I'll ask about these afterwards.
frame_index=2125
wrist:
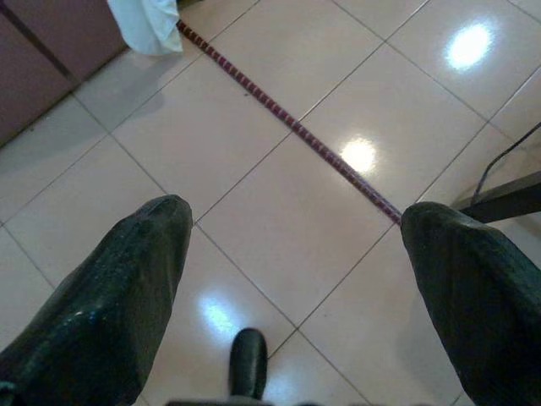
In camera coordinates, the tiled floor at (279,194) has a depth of 726 mm.
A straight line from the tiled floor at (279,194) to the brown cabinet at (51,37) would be 563 mm long.
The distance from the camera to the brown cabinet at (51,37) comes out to 685 mm.
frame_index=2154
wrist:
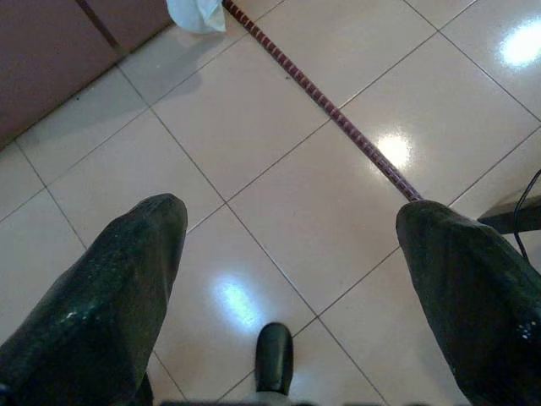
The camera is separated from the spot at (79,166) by 792 mm.
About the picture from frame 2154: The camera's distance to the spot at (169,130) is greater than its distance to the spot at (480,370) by 715 mm.
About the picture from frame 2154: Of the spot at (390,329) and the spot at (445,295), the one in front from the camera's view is the spot at (445,295).
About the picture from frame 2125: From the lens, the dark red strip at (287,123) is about 774 mm away.
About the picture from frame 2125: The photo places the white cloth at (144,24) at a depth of 635 mm.
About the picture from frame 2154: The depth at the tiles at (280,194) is 717 mm.
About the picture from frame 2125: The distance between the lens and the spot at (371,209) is 713 mm.
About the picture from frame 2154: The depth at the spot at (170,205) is 92 mm.
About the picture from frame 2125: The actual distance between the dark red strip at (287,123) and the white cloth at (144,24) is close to 346 mm.
